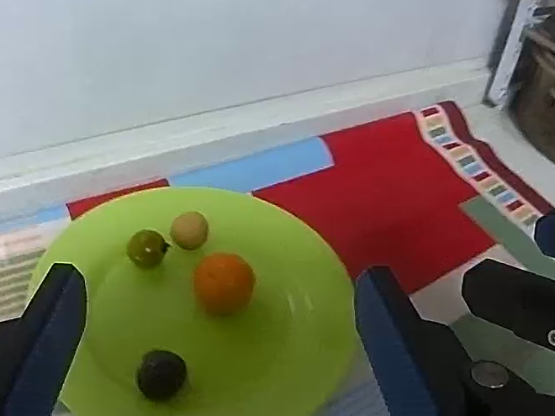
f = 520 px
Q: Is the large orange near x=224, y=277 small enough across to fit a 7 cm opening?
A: yes
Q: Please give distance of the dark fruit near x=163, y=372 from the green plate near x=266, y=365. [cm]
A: around 7.0 cm
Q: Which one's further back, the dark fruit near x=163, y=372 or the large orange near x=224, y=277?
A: the large orange
